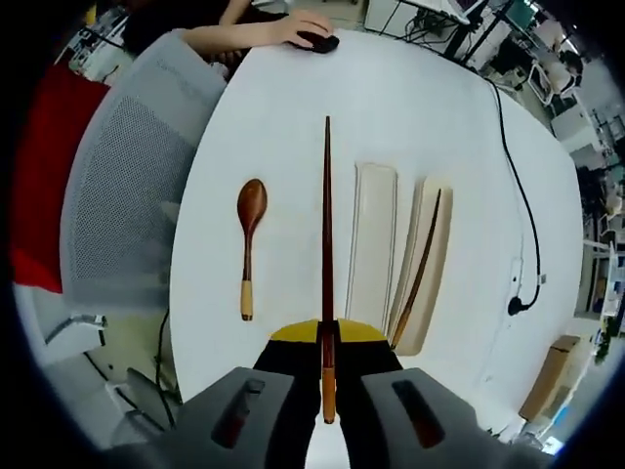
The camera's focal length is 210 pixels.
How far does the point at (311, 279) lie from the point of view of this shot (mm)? 250
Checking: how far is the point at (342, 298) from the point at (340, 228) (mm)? 88
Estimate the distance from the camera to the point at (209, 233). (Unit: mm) 255
